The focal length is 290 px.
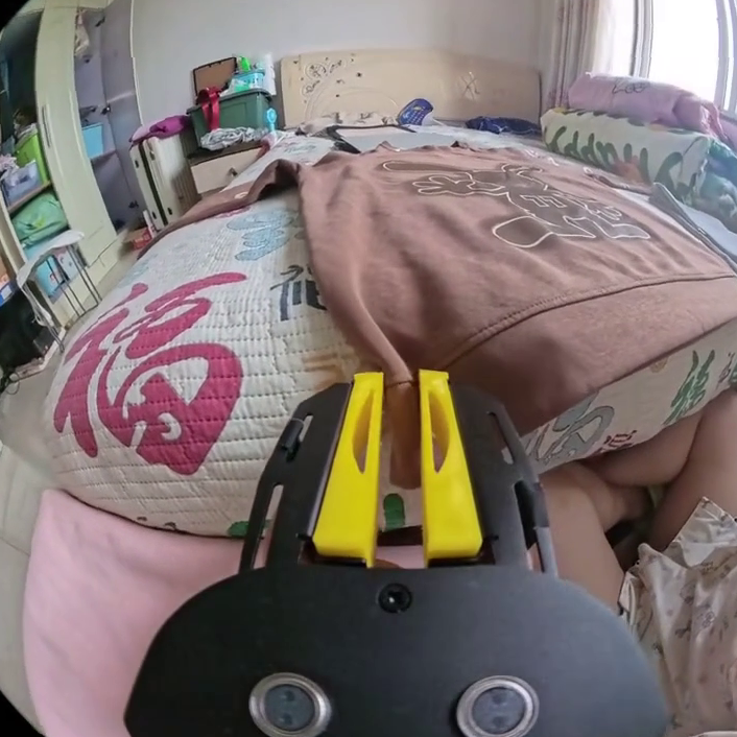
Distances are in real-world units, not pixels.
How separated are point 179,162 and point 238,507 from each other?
3600 millimetres

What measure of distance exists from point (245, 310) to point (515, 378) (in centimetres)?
32.6

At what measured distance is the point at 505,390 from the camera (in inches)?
10.26

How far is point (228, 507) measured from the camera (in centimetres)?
31.3

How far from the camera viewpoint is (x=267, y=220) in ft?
1.837

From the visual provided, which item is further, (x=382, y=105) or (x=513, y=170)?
(x=382, y=105)

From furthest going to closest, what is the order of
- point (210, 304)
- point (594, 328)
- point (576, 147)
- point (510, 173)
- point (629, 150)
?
point (576, 147)
point (629, 150)
point (510, 173)
point (210, 304)
point (594, 328)

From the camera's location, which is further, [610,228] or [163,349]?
[610,228]

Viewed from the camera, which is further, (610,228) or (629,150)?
(629,150)

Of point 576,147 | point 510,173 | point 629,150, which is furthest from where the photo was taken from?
point 576,147

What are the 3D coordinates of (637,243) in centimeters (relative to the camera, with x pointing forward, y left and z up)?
(38.2, -51.1, 24.7)

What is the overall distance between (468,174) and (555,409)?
0.690 m

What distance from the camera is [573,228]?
411mm

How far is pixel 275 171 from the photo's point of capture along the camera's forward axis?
0.667 m

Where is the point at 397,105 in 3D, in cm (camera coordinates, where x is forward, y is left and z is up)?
(247.7, -22.3, 290.3)

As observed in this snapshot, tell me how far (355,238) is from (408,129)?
2.475 metres

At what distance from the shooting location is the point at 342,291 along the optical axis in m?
0.329

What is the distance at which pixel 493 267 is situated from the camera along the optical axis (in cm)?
32.7

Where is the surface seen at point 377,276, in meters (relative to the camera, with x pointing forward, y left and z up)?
(0.352, -0.009, 0.114)

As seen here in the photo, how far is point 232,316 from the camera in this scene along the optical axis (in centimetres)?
35.2

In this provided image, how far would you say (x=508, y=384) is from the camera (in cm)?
25.9

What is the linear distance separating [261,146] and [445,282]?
282.9cm

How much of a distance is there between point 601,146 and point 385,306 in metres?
2.258
